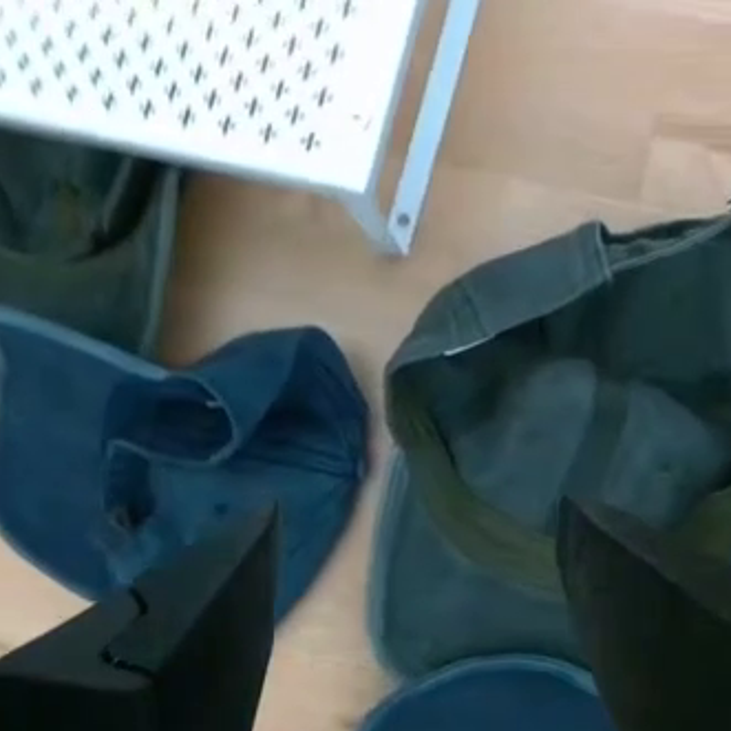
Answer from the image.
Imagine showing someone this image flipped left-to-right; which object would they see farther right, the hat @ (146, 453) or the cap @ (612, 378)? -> the hat
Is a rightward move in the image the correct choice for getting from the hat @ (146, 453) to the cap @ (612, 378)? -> yes
